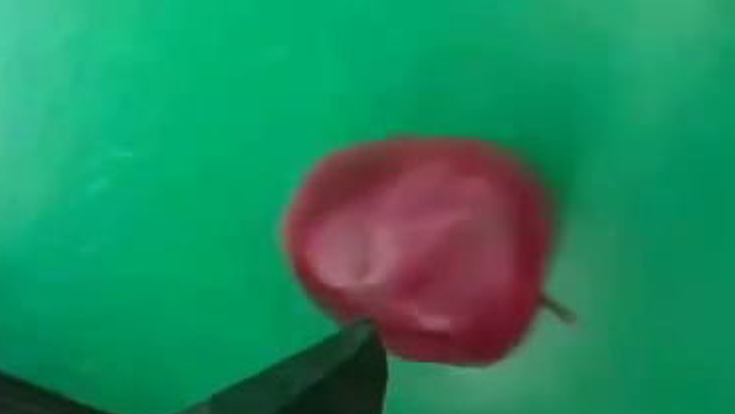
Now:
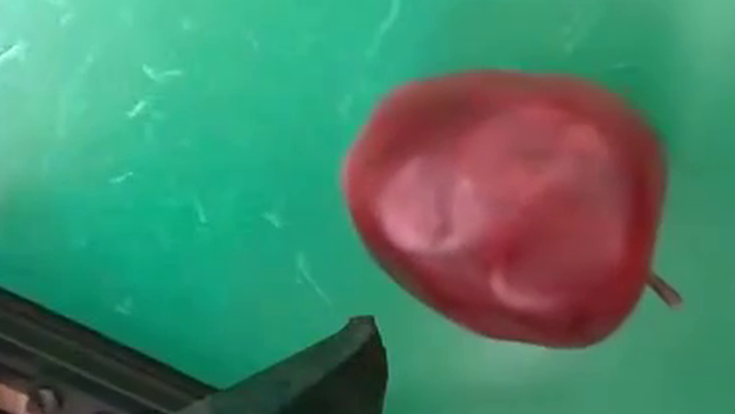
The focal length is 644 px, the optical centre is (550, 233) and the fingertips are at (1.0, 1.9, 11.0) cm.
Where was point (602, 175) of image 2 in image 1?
[492, 217]
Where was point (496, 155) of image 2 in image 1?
[406, 205]
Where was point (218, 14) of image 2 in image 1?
[171, 101]
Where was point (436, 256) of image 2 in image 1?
[360, 291]
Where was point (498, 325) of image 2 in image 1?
[414, 346]
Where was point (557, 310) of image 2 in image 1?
[460, 327]
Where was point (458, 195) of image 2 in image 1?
[376, 239]
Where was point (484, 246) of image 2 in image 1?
[398, 280]
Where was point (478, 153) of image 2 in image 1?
[391, 204]
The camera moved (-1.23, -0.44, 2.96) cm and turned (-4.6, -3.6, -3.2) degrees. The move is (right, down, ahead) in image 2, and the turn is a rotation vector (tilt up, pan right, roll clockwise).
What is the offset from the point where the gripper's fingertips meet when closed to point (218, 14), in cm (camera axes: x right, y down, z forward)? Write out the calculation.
In image 1: (171, 101)
Lens distortion: small
With the camera's turn undone = (171, 101) rotated by (4.6, 3.6, 3.2) degrees = (226, 32)
Parallax in y = 32 - 14 = 18 px
Pixels from centre = 32 - 233 = -201 px
Depth = (focal length × move down - pixels from centre × move ahead) / parallax = (644 × (-0.44) - (-201) × 2.96) / 18 = (-283.36 - (-594.96)) / 18 = 311.6 / 18 = 17.3 cm
Right of the camera = (x - centre x) × depth / focal length = (218 - 550) × 17.3 / 644 = -8.9 cm
Down from the camera = (y - centre y) × depth / focal length = (14 - 233) × 17.3 / 644 = -5.9 cm
From the fingertips = (right, down, depth) - fingertips = (-8.9, -5.9, 17.3) - (1.0, 1.9, 11.0) = (-9.9, -7.8, 6.3) cm
Is that point where the fingertips would close? no
